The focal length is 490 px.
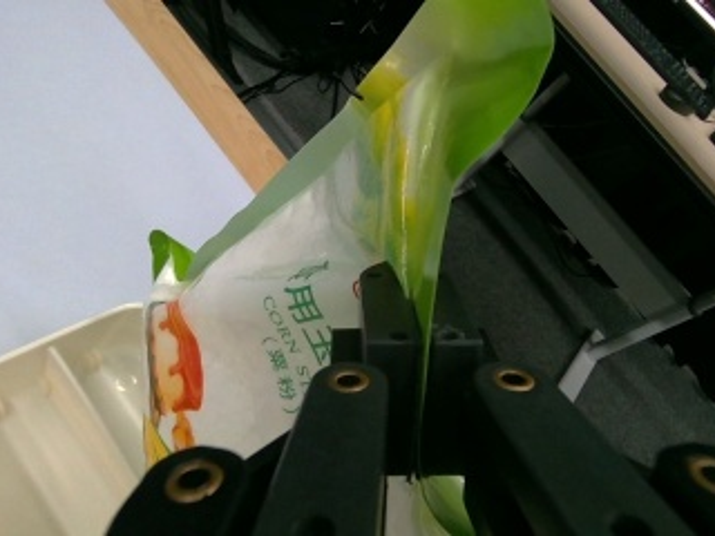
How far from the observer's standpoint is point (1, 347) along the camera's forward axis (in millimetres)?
272

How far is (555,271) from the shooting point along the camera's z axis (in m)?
1.920

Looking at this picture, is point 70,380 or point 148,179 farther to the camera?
point 148,179

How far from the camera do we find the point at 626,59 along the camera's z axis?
1021 mm

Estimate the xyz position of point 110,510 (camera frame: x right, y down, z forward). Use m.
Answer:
(-0.132, 0.129, 0.258)

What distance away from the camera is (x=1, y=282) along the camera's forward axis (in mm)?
288

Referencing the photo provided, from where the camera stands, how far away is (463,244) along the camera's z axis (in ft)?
5.576

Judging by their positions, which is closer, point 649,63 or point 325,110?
point 649,63

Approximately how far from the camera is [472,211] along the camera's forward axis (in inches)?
72.00

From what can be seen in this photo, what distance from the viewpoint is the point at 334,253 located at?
0.141 metres

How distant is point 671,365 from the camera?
79.57 inches

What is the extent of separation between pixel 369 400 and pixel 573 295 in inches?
79.51

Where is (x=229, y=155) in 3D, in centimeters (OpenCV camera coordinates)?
(-11.6, -10.2, 44.0)

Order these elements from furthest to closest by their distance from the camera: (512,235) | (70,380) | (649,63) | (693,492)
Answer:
(512,235)
(649,63)
(70,380)
(693,492)

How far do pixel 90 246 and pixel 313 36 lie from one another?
148.6cm

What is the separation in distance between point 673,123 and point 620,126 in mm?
204

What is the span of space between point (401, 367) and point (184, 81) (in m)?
0.451
